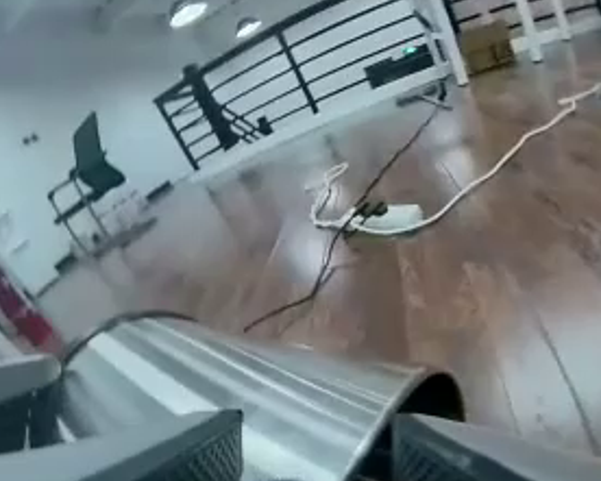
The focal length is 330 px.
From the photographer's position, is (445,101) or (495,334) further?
(445,101)

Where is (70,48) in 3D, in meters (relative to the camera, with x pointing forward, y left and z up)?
(3.578, 3.076, 2.563)

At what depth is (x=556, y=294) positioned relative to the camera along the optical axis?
0.355 metres

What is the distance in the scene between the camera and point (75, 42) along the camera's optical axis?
3.656m

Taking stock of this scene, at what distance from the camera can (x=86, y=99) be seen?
12.217 feet

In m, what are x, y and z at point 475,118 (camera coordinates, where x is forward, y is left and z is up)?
(1.117, -0.662, 0.470)

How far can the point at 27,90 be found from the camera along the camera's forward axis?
295.3 cm

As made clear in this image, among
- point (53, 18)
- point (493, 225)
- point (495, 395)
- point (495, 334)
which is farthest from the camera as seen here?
point (53, 18)

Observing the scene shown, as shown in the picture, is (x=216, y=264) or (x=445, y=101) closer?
(x=216, y=264)

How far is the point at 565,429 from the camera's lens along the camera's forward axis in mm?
226

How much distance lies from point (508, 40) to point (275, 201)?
2.097m

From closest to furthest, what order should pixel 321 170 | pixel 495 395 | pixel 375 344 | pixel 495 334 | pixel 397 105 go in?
1. pixel 495 395
2. pixel 495 334
3. pixel 375 344
4. pixel 321 170
5. pixel 397 105

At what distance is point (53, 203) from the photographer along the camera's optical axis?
230.1cm

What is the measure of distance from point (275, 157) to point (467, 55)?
1.579 metres

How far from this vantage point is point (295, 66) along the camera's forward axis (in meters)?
2.810

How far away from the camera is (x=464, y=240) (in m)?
0.545

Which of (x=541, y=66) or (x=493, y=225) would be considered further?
(x=541, y=66)

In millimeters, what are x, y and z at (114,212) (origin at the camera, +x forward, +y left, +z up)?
(3541, 2153, 336)

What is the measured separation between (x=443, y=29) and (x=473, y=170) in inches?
57.04

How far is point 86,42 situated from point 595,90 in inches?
217.91

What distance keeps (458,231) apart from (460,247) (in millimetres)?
52

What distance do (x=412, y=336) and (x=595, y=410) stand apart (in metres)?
0.240

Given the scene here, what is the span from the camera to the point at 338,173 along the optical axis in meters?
1.244
